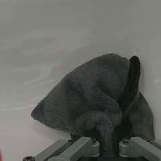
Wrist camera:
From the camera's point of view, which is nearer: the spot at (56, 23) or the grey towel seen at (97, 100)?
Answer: The grey towel seen at (97, 100)
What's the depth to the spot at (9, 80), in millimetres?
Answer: 271 millimetres
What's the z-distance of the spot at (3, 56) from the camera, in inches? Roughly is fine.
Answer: 10 inches
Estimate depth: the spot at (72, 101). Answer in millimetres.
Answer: 212 millimetres
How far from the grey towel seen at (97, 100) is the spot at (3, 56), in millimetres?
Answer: 112 millimetres
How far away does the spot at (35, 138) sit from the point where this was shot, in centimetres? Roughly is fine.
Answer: 26 centimetres
